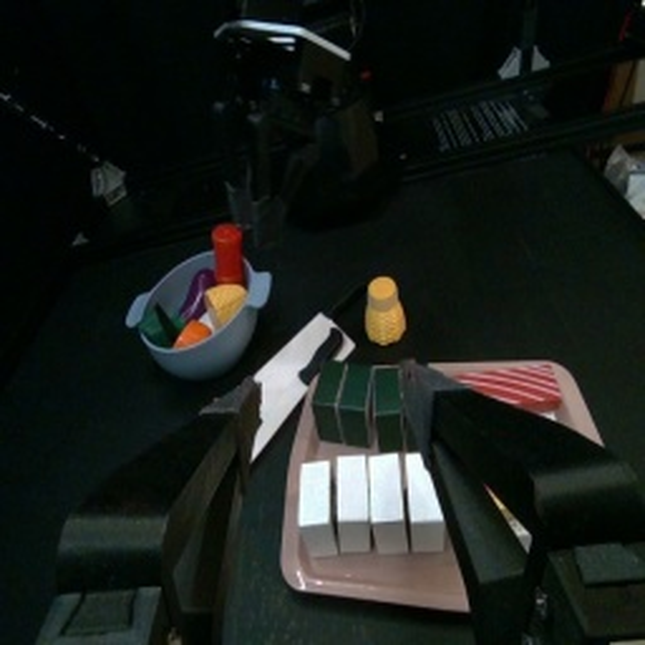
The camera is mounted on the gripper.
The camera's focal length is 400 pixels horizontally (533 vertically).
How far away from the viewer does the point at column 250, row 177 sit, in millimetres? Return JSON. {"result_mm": 287}
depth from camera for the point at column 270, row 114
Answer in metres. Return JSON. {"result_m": 0.279}
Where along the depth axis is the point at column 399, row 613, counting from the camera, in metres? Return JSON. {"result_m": 0.274}
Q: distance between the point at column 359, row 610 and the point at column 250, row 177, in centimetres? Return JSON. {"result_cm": 24.7}
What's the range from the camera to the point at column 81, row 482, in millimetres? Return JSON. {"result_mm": 409}
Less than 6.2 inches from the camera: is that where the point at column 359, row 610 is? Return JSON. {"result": false}
